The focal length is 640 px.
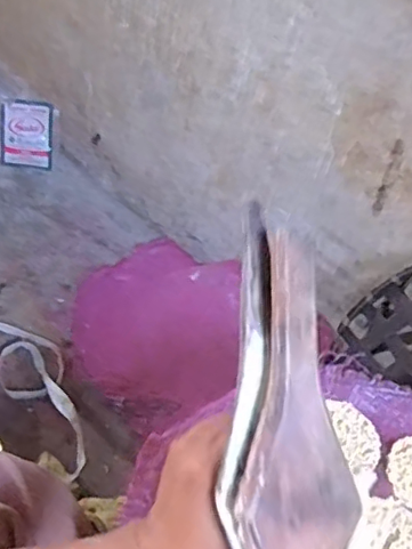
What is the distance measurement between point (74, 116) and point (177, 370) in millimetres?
499

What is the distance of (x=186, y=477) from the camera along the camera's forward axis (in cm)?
35.9

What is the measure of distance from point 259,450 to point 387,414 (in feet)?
1.12

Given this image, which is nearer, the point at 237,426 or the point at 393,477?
the point at 237,426

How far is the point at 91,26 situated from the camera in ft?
3.20

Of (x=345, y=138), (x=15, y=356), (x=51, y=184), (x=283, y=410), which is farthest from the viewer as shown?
(x=51, y=184)

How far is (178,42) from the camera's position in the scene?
0.86m

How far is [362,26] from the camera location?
2.221 ft

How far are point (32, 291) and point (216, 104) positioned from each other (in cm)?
38.3

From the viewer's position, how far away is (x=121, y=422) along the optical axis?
32.73 inches

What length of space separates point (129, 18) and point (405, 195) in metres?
0.47

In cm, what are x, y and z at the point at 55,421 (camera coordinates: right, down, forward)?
(-19.3, 18.7, 81.1)

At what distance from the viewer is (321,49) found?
28.43 inches

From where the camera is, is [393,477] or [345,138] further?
[345,138]

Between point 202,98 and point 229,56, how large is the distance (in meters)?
0.09

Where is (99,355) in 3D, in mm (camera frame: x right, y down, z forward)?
(-147, 111, 877)

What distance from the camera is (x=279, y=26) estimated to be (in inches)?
29.16

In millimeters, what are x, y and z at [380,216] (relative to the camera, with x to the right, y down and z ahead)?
(201, -69, 766)

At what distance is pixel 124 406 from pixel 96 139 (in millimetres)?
473

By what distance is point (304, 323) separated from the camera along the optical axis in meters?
0.34

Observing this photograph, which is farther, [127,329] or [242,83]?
[127,329]

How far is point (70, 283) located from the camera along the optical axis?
962 millimetres

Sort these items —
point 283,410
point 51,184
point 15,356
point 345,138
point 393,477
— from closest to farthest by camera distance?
point 283,410 < point 393,477 < point 345,138 < point 15,356 < point 51,184
